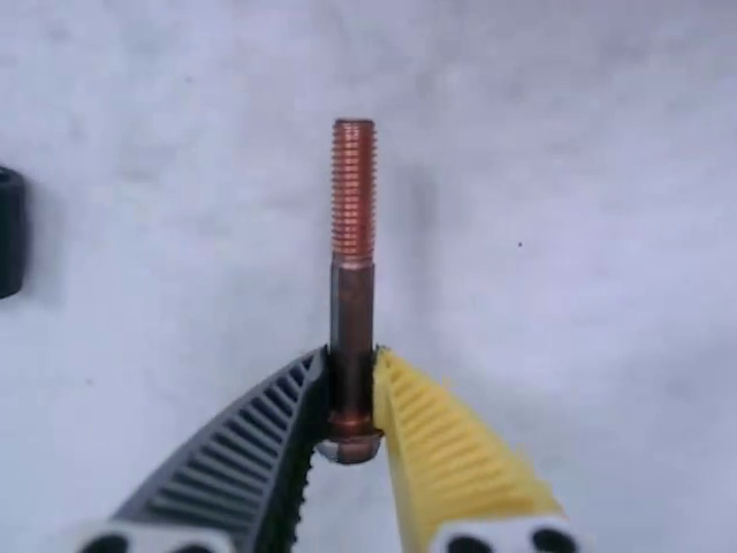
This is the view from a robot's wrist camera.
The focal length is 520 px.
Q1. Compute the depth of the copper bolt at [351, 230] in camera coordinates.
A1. 11.1 cm

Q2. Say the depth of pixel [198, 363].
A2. 15.8 cm

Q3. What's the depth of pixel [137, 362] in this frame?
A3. 16.0 cm

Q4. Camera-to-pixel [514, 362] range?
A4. 14.6 cm

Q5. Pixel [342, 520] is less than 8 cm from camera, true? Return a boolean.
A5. false

